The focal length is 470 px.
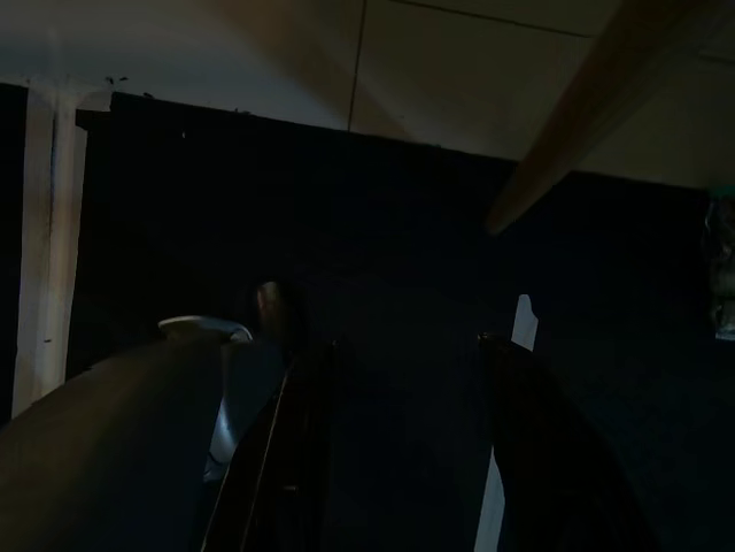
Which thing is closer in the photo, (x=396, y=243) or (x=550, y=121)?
(x=550, y=121)

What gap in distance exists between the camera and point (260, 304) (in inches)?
24.71

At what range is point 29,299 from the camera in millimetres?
634

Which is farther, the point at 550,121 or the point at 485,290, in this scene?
the point at 485,290

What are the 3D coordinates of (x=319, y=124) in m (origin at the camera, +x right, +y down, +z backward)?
(-0.063, -0.195, -0.617)

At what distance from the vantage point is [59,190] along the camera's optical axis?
2.039 feet

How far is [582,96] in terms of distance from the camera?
28.0 centimetres

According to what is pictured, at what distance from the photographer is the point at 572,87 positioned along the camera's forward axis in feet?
0.96

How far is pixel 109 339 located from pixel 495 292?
534mm

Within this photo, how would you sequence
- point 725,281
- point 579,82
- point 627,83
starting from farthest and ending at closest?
point 725,281 > point 579,82 > point 627,83

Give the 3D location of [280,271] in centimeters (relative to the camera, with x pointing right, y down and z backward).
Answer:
(-11.7, 0.1, -62.9)

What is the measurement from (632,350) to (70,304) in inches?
30.32

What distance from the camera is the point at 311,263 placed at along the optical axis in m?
0.63

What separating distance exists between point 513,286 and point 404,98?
0.954ft

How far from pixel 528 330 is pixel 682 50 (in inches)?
18.10

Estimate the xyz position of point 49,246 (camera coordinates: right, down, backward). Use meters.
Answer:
(-0.434, -0.034, -0.629)

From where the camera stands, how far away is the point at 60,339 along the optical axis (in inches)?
25.11

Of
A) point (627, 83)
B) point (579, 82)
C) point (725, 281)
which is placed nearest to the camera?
point (627, 83)

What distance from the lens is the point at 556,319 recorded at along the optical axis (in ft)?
2.04

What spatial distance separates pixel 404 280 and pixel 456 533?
36.2cm

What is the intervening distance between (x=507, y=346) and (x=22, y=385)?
75.9 centimetres

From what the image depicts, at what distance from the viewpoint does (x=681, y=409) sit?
2.047ft

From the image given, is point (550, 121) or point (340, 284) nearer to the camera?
point (550, 121)
